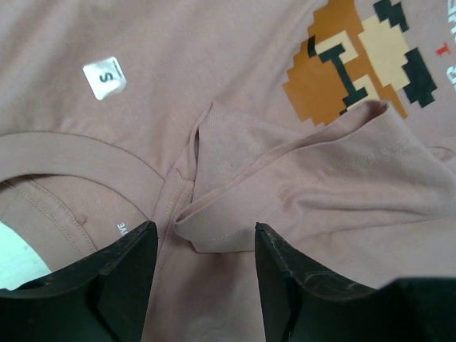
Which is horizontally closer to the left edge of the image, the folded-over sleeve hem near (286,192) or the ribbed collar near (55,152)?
The ribbed collar
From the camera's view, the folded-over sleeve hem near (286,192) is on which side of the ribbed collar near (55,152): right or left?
Right
